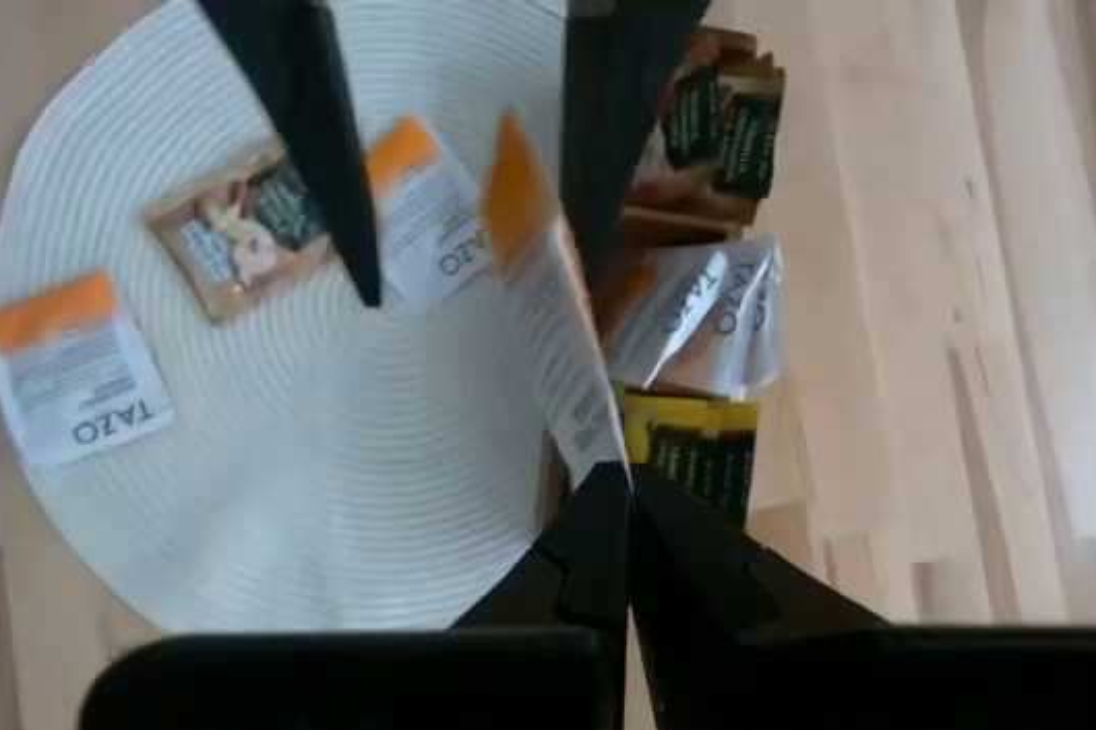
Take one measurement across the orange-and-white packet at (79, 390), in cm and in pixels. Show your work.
Real span ≈ 7.8 cm
Endpoints: (45, 293), (100, 449)
Span in pixels = √((100 − 45)² + (449 − 293)²) = 165 px
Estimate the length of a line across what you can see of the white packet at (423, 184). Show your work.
Real span ≈ 9.3 cm
Endpoints: (414, 118), (440, 300)
Span in pixels = √((440 − 414)² + (300 − 118)²) = 184 px
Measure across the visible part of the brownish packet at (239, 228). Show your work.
Real span ≈ 6.6 cm
Endpoints: (210, 176), (277, 293)
Span in pixels = √((277 − 210)² + (293 − 176)²) = 135 px
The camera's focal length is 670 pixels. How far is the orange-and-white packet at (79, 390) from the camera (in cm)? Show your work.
Depth = focal length × real span / span in pixels = 670 × 7.8 / 165 = 31.7 cm
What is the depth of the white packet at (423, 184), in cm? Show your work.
Depth = focal length × real span / span in pixels = 670 × 9.3 / 184 = 33.9 cm
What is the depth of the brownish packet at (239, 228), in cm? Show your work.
Depth = focal length × real span / span in pixels = 670 × 6.6 / 135 = 32.8 cm
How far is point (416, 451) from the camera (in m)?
0.33
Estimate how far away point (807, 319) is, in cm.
36.1
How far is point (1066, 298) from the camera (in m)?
0.38
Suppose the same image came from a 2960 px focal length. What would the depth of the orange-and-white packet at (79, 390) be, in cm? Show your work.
Depth = focal length × real span / span in pixels = 2960 × 7.8 / 165 = 139.9 cm
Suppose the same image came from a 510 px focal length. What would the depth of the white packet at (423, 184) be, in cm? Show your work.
Depth = focal length × real span / span in pixels = 510 × 9.3 / 184 = 25.8 cm
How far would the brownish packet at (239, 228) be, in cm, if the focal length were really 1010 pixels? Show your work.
Depth = focal length × real span / span in pixels = 1010 × 6.6 / 135 = 49.4 cm
